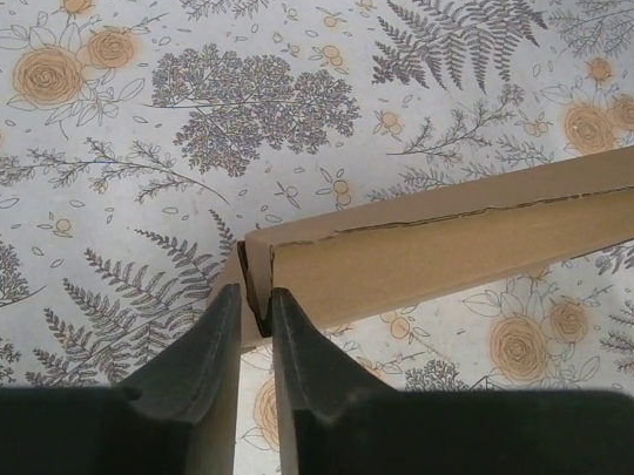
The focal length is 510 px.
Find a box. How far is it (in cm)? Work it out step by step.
Location: (473, 232)
Opposite edges: (479, 179), (503, 277)
Size in pixels = √((503 - 479)² + (277 - 179)²) = 101 px
Physical size ≈ 3.5 cm
Distance = focal length · physical size / size in pixels = 510 · 3.5 / 101 = 17.7 cm
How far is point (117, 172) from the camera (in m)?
0.290
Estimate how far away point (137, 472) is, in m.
0.044
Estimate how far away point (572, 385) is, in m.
0.306
